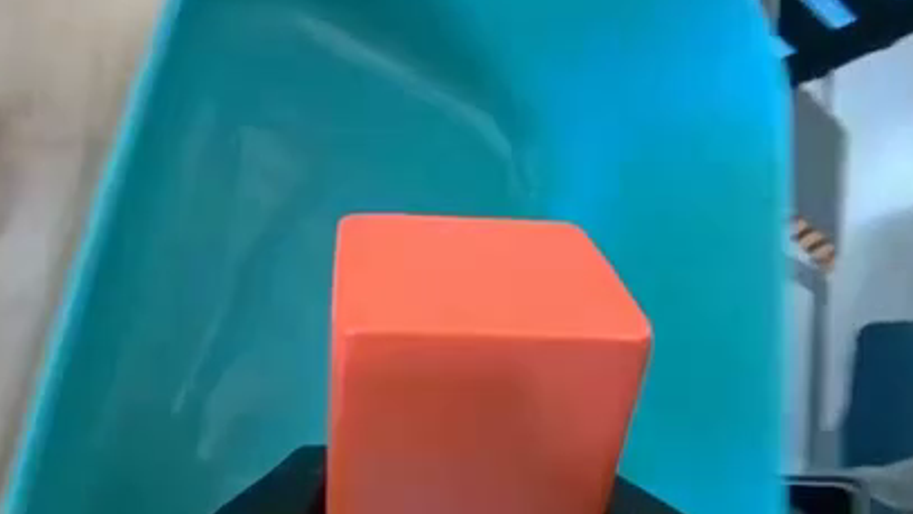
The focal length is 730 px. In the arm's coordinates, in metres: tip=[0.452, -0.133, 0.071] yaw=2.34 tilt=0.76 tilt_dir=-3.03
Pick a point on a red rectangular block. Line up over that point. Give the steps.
Red rectangular block: at (478, 467)
Where the gripper would land: (249, 499)
Gap right in the picture ≈ -0.017 m (measured in the arm's xy plane; from this camera angle, the point appears right of the landing spot)
Gap up in the picture ≈ 0.000 m
Picture right, in the arm's axes = (cos(yaw), sin(yaw)) = (cos(2.34), sin(2.34)) = (-0.696, 0.718)
Picture up, in the arm's axes = (-sin(yaw), cos(yaw)) = (-0.718, -0.696)
Move = gap right × picture right + gap up × picture up = -0.017 × (-0.696, 0.718) + 0.000 × (-0.718, -0.696) = (0.012, -0.012) m
New position = tip + move = (0.452, -0.133) + (0.012, -0.012) = (0.464, -0.145) m
Length of the move = √(0.012² + (-0.012)²) = 0.017 m
Lined up already (within 0.02 m)? 0.017 < 0.02, so yes
